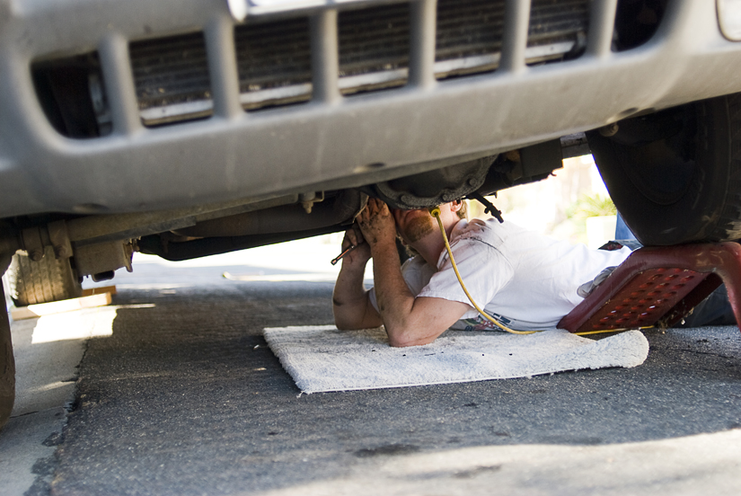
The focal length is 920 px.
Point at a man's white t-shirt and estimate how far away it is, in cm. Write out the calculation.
Position in the image: (508, 275)
Edges: (372, 289), (629, 253)
Apparent size = √((629 - 372)² + (289 - 253)²) = 260 px
Physical size ≈ 70.0 cm
Depth = focal length × physical size / apparent size = 920 × 70.0 / 260 = 247.7 cm
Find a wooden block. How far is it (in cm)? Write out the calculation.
Position in the image: (61, 306)
Edges: (11, 314), (110, 297)
Apparent size = √((110 - 11)² + (314 - 297)²) = 100 px
Physical size ≈ 38.9 cm
Depth = focal length × physical size / apparent size = 920 × 38.9 / 100 = 357.9 cm
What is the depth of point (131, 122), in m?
1.465
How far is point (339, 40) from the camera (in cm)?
150.3
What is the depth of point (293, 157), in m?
1.526
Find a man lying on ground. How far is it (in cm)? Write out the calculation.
Position in the image: (435, 287)
Edges: (338, 277), (629, 252)
Apparent size = √((629 - 338)² + (277 - 252)²) = 292 px
Physical size ≈ 78.9 cm
Depth = focal length × physical size / apparent size = 920 × 78.9 / 292 = 248.6 cm
